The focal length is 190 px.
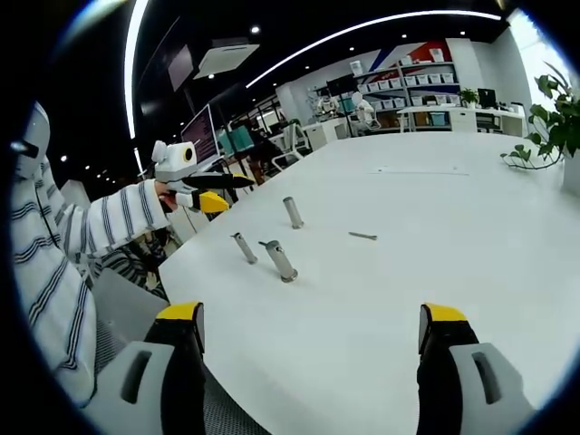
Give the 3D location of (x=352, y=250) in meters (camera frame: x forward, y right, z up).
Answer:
(0.282, 0.076, -0.044)

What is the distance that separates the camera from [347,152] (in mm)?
798

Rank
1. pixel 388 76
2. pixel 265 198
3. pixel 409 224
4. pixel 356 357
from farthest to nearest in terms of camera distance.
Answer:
1. pixel 388 76
2. pixel 265 198
3. pixel 409 224
4. pixel 356 357

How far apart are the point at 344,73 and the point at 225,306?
599.1cm

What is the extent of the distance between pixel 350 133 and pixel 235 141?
262.2 cm

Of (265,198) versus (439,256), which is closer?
(439,256)

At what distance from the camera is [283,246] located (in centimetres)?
35.1

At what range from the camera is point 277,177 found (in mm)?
802

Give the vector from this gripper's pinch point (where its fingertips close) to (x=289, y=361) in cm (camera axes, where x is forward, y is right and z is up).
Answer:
(3.9, -1.7, -8.6)

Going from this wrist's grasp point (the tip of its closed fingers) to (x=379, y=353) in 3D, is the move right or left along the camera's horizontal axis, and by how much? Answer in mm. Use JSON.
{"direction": "right", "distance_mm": 70}

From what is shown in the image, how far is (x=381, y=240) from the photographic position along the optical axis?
276mm

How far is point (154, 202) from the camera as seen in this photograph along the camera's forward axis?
0.886 ft

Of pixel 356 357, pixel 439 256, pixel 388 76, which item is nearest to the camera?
pixel 356 357

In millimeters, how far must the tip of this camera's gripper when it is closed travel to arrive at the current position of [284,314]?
116

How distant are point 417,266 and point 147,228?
1.455 ft

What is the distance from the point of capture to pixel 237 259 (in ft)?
1.21

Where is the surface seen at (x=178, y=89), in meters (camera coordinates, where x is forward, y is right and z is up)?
(0.474, -0.460, 0.493)

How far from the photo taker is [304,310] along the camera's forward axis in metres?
0.22

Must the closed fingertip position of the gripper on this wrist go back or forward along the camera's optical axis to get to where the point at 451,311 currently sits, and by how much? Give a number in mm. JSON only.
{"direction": "back", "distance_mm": 57}

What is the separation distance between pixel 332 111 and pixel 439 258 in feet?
15.08

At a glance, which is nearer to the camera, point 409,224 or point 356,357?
point 356,357

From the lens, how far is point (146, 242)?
0.62m

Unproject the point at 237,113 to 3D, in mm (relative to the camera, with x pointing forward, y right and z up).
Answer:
(1691, -663, 1120)

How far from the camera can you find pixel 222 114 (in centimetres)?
156.7

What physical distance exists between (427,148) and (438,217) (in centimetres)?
45.7

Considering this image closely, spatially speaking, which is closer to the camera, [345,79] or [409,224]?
[409,224]

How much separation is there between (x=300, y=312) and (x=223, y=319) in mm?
121
